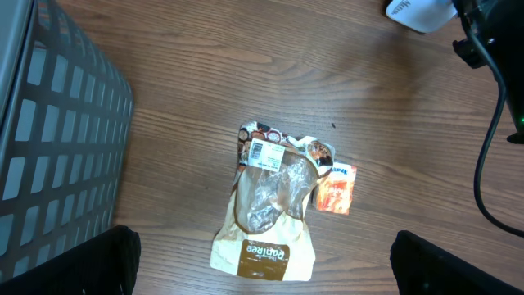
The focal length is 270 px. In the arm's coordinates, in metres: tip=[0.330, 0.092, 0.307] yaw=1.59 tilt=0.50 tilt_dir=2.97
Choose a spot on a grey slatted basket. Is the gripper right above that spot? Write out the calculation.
Grey slatted basket: at (66, 95)
Going straight down, the gripper lands at: (241, 178)
Gap right in the picture ≈ -0.141 m
Gap up in the picture ≈ 0.078 m
Picture right, in the arm's axes = (cos(yaw), sin(yaw)) = (cos(1.59), sin(1.59)) = (-0.019, 1.000)
Picture up, in the arm's axes = (-sin(yaw), cos(yaw)) = (-1.000, -0.019)
Move = gap right * picture right + gap up * picture up = -0.141 * (-0.019, 1.000) + 0.078 * (-1.000, -0.019) = (-0.075, -0.142) m
New position = tip + move = (0.330, 0.092) + (-0.075, -0.142) = (0.255, -0.050) m
Length of the move = sqrt((-0.075)^2 + (-0.142)^2) = 0.161 m
Lined up (within 0.02 m)? 0.161 >= 0.02, so no
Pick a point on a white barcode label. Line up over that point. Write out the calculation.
White barcode label: at (266, 152)
Going straight down, the gripper lands at: (241, 178)
Gap right in the picture ≈ 0.035 m
Gap up in the picture ≈ 0.038 m
Picture right, in the arm's axes = (cos(yaw), sin(yaw)) = (cos(1.59), sin(1.59)) = (-0.019, 1.000)
Picture up, in the arm's axes = (-sin(yaw), cos(yaw)) = (-1.000, -0.019)
Move = gap right * picture right + gap up * picture up = 0.035 * (-0.019, 1.000) + 0.038 * (-1.000, -0.019) = (-0.039, 0.034) m
New position = tip + move = (0.330, 0.092) + (-0.039, 0.034) = (0.291, 0.126) m
Length of the move = sqrt((-0.039)^2 + 0.034^2) = 0.052 m
Already lined up (within 0.02 m)? 0.052 >= 0.02, so no
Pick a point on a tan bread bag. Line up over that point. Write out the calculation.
Tan bread bag: at (263, 248)
Going straight down, the gripper lands at: (241, 178)
Gap right in the picture ≈ 0.031 m
Gap up in the picture ≈ -0.098 m
Picture right, in the arm's axes = (cos(yaw), sin(yaw)) = (cos(1.59), sin(1.59)) = (-0.019, 1.000)
Picture up, in the arm's axes = (-sin(yaw), cos(yaw)) = (-1.000, -0.019)
Move = gap right * picture right + gap up * picture up = 0.031 * (-0.019, 1.000) + (-0.098) * (-1.000, -0.019) = (0.097, 0.033) m
New position = tip + move = (0.330, 0.092) + (0.097, 0.033) = (0.427, 0.125) m
Length of the move = sqrt(0.097^2 + 0.033^2) = 0.102 m
Already lined up (within 0.02 m)? 0.102 >= 0.02, so no
